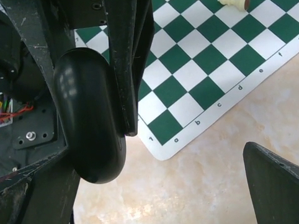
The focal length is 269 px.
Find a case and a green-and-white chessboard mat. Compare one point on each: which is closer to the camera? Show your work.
Case: pixel (90, 122), depth ≈ 12.0 cm
Green-and-white chessboard mat: pixel (199, 66), depth ≈ 38.8 cm
Depths: 12.0 < 38.8
Closer: case
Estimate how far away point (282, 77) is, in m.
0.359
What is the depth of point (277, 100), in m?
0.350
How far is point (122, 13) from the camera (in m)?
0.121
